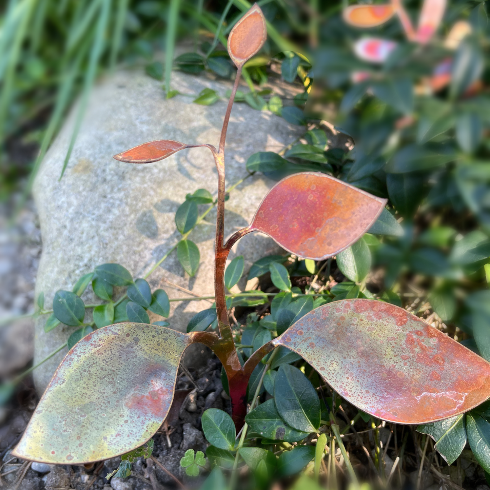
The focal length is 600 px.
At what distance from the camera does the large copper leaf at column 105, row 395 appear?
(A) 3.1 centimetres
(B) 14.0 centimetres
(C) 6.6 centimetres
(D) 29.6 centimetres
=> D
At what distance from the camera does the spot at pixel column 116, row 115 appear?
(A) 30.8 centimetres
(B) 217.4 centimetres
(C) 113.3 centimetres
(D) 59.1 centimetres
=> D
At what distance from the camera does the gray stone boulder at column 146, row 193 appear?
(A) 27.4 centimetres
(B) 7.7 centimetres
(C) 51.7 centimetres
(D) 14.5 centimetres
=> C
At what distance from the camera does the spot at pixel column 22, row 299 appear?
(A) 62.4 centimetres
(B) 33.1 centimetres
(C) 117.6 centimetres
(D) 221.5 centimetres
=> A
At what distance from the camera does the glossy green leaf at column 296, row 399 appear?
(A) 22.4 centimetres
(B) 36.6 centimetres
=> B
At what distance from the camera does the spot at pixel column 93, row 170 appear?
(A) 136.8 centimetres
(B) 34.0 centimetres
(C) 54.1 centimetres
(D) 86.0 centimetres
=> C
